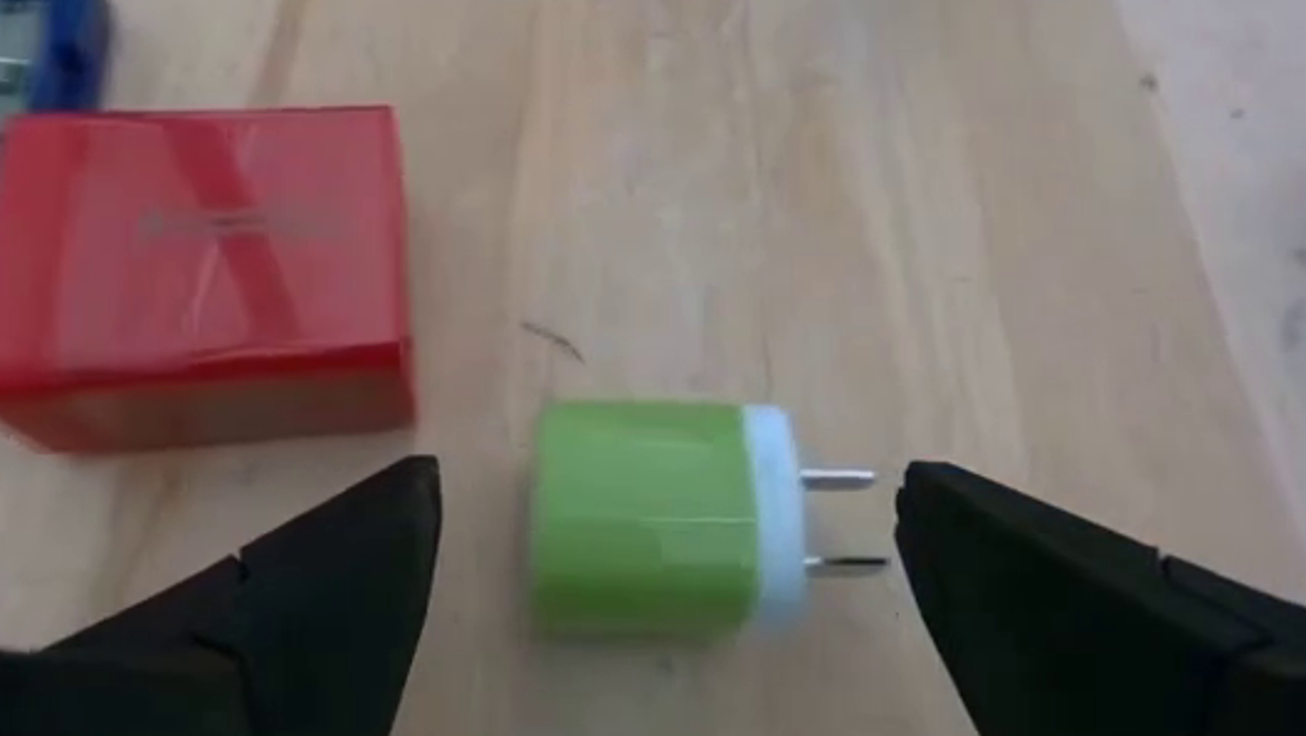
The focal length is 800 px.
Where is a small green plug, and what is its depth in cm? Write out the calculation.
Location: (655, 514)
Endpoints: (666, 401), (666, 640)
Size in pixels = 640 − 401 = 239 px
Actual size ≈ 3.3 cm
Distance = focal length × actual size ÷ size in pixels = 800 × 3.3 ÷ 239 = 11.0 cm
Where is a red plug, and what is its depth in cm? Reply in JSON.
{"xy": [188, 272], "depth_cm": 10.7}
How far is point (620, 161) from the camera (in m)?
0.155
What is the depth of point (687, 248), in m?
0.148
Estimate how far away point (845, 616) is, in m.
0.124
